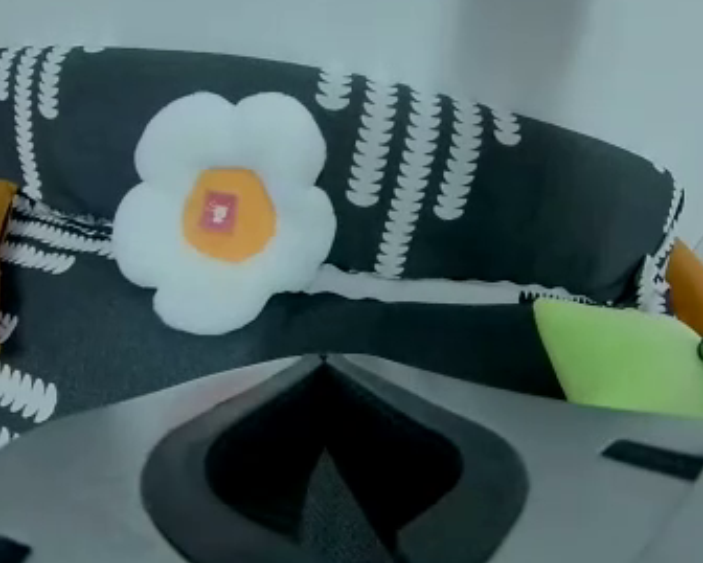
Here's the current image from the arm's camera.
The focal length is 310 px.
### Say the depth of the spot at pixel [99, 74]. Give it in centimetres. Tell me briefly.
31 centimetres, roughly.

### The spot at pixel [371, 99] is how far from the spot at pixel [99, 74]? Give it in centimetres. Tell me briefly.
About 40 centimetres, straight-line.

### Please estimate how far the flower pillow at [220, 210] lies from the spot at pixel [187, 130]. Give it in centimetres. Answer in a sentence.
I get 11 centimetres.

